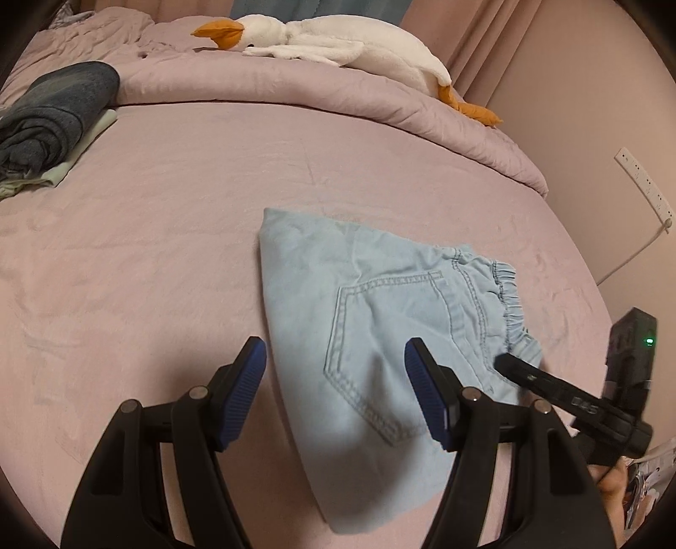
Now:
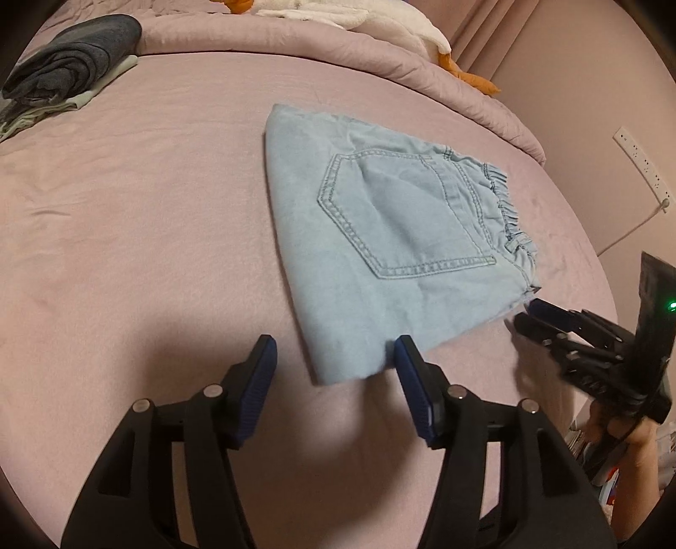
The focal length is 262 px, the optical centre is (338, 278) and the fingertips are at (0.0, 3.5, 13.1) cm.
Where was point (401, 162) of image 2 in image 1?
[409, 291]
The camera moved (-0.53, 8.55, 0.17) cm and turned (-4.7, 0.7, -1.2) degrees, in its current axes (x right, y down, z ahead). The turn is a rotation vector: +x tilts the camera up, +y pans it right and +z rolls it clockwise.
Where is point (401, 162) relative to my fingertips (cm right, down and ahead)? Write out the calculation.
Same point in image 1: (409, 291)
Lens distortion: too large to triangulate
Depth: about 18.2 cm
Right of the camera: about 4.8 cm
Down from the camera: about -8.8 cm
Offset = (right, down, depth) - fingertips = (4.8, -8.8, 18.2) - (0.0, 3.5, 13.1) = (4.8, -12.3, 5.1) cm
Between the fingers? no
